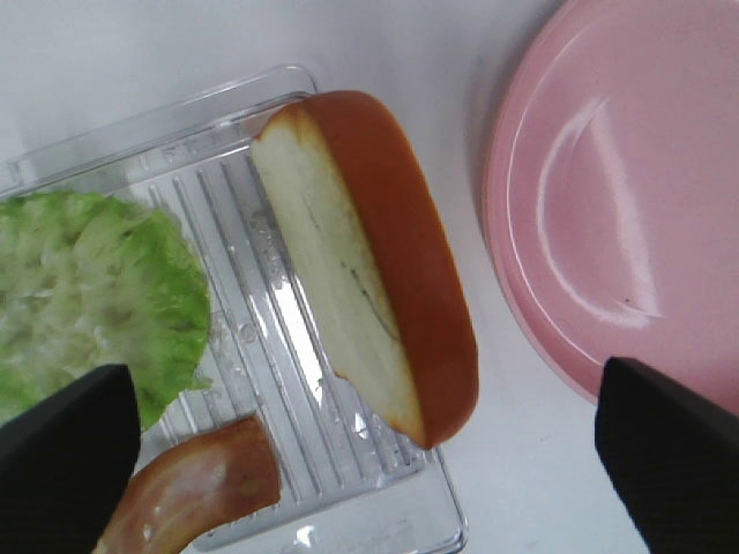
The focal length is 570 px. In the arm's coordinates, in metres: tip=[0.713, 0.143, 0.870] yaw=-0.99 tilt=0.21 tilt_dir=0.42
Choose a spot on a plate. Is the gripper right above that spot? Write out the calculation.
Plate: at (612, 184)
Where the gripper would land: (359, 343)
Error right in the picture ≈ 0.115 m
Error up in the picture ≈ 0.043 m
Picture right, in the arm's axes = (cos(yaw), sin(yaw)) = (cos(-0.99), sin(-0.99)) = (0.549, -0.836)
Picture up, in the arm's axes = (-sin(yaw), cos(yaw)) = (0.836, 0.549)
Move = error right × picture right + error up × picture up = 0.115 × (0.549, -0.836) + 0.043 × (0.836, 0.549) = (0.099, -0.073) m
New position = tip + move = (0.713, 0.143) + (0.099, -0.073) = (0.812, 0.070) m
Distance to move = √(0.099² + (-0.073)²) = 0.123 m
Lined up (within 0.02 m)? 0.123 ≥ 0.02, so no
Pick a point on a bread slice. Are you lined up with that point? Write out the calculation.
Bread slice: at (335, 161)
Where the gripper would land: (359, 343)
Error right in the picture ≈ -0.007 m
Error up in the picture ≈ 0.050 m
Picture right, in the arm's axes = (cos(yaw), sin(yaw)) = (cos(-0.99), sin(-0.99)) = (0.549, -0.836)
Picture up, in the arm's axes = (-sin(yaw), cos(yaw)) = (0.836, 0.549)
Move = error right × picture right + error up × picture up = -0.007 × (0.549, -0.836) + 0.050 × (0.836, 0.549) = (0.038, 0.033) m
New position = tip + move = (0.713, 0.143) + (0.038, 0.033) = (0.751, 0.176) m
Distance to move = √(0.038² + 0.033²) = 0.050 m
Lined up (within 0.02 m)? 0.050 ≥ 0.02, so no
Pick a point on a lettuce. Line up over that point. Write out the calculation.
Lettuce: at (104, 285)
Where the gripper would land: (359, 343)
Error right in the picture ≈ -0.102 m
Error up in the picture ≈ -0.004 m
Picture right, in the arm's axes = (cos(yaw), sin(yaw)) = (cos(-0.99), sin(-0.99)) = (0.549, -0.836)
Picture up, in the arm's axes = (-sin(yaw), cos(yaw)) = (0.836, 0.549)
Move = error right × picture right + error up × picture up = -0.102 × (0.549, -0.836) + (-0.004) × (0.836, 0.549) = (-0.059, 0.083) m
New position = tip + move = (0.713, 0.143) + (-0.059, 0.083) = (0.654, 0.226) m
Distance to move = √((-0.059)² + 0.083²) = 0.102 m
Lined up before moving (within 0.02 m)? 0.102 ≥ 0.02, so no
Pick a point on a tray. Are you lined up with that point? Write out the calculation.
Tray: at (363, 491)
Where the gripper would land: (359, 343)
Error right in the picture ≈ 0.008 m
Error up in the picture ≈ -0.106 m
Picture right, in the arm's axes = (cos(yaw), sin(yaw)) = (cos(-0.99), sin(-0.99)) = (0.549, -0.836)
Picture up, in the arm's axes = (-sin(yaw), cos(yaw)) = (0.836, 0.549)
Move = error right × picture right + error up × picture up = 0.008 × (0.549, -0.836) + (-0.106) × (0.836, 0.549) = (-0.084, -0.065) m
New position = tip + move = (0.713, 0.143) + (-0.084, -0.065) = (0.629, 0.078) m
Distance to move = √((-0.084)² + (-0.065)²) = 0.106 m
Lined up (within 0.02 m)? 0.106 ≥ 0.02, so no
